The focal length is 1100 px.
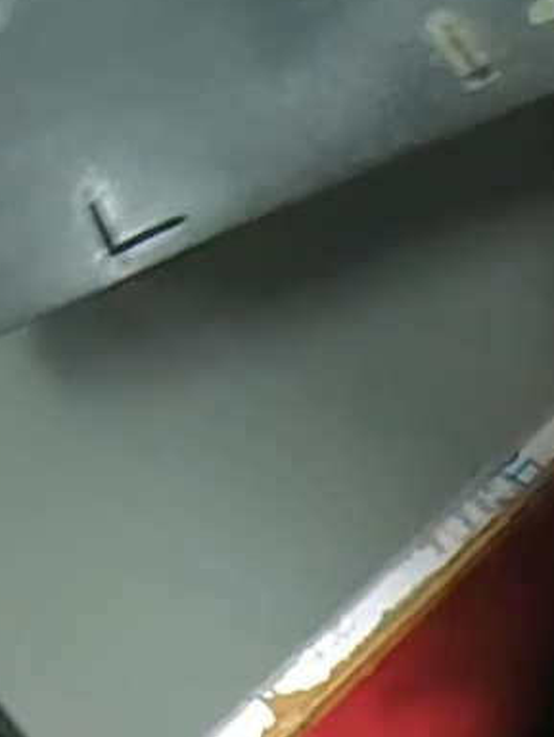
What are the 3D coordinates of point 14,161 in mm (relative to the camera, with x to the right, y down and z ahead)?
(-86, -68, 367)

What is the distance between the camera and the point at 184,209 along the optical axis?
34.2 centimetres

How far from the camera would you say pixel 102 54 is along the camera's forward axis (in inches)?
14.85

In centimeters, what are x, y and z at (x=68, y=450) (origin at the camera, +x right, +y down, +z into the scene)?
(-9.8, 3.9, 53.0)

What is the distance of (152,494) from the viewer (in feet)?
1.771

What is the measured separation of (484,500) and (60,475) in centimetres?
21.0

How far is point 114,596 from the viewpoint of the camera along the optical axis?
560mm

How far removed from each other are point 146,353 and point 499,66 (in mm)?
222

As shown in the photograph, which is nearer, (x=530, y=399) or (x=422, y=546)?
(x=422, y=546)

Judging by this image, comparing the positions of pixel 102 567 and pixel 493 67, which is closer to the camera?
pixel 493 67

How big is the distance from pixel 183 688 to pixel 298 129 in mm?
333

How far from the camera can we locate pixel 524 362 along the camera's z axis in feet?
1.756

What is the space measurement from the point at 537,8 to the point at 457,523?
19.7 centimetres

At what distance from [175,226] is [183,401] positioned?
0.601 feet

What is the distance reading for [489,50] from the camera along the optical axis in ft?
1.133

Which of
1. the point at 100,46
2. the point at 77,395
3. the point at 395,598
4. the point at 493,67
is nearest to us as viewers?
the point at 493,67

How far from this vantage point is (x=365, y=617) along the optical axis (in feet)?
1.371

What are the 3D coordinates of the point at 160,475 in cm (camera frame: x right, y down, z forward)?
(-5.6, 5.1, 53.4)

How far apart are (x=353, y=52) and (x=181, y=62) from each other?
0.194 ft

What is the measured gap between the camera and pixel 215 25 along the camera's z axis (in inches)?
14.61

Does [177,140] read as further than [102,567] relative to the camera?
No

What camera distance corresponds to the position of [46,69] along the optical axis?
380mm

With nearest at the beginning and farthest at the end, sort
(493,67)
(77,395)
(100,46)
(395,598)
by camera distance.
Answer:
1. (493,67)
2. (100,46)
3. (395,598)
4. (77,395)
